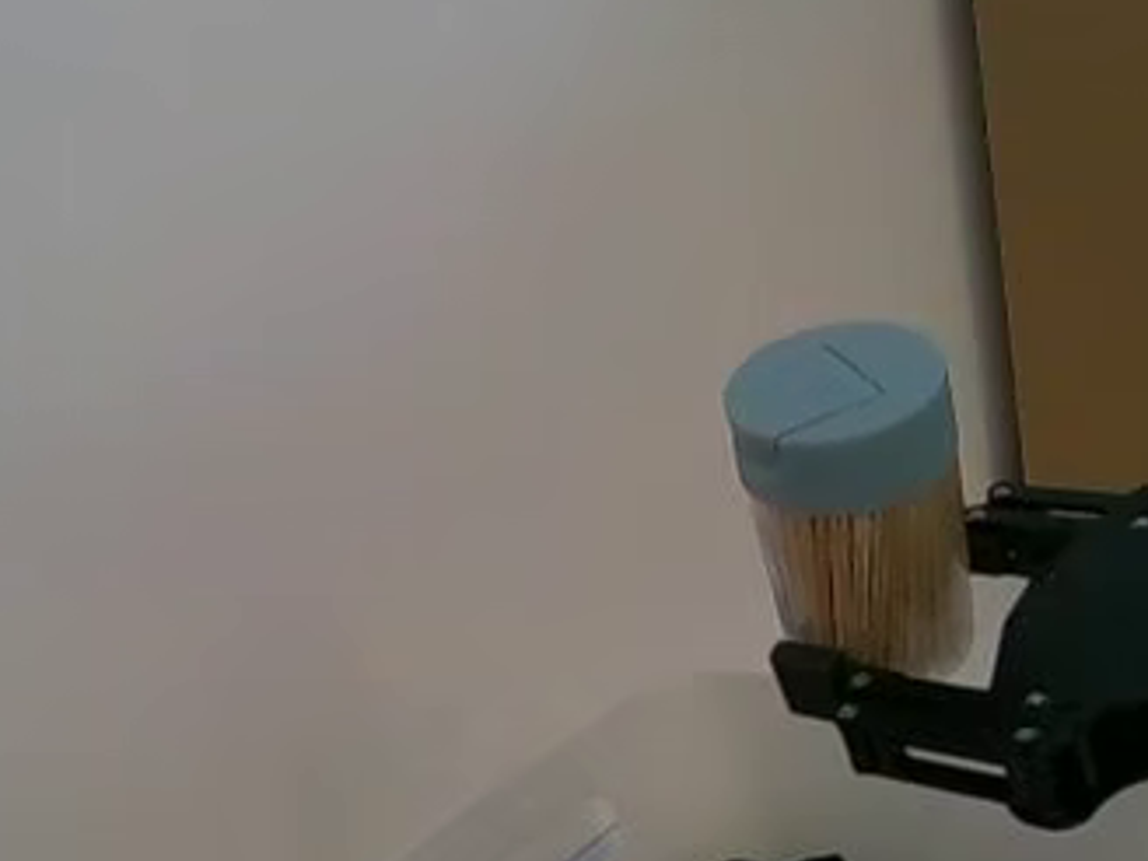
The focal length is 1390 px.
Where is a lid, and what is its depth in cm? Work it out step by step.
Pixel: (845, 421)
Endpoints: (736, 442), (948, 399)
Span in the image = sqrt((948 - 736)**2 + (442 - 399)**2) = 216 px
Physical span ~ 4.7 cm
Distance from the camera = focal length * physical span / span in the image = 1390 * 4.7 / 216 = 30.2 cm
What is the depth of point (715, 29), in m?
0.674
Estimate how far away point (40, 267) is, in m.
0.463
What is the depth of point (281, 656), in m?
0.540
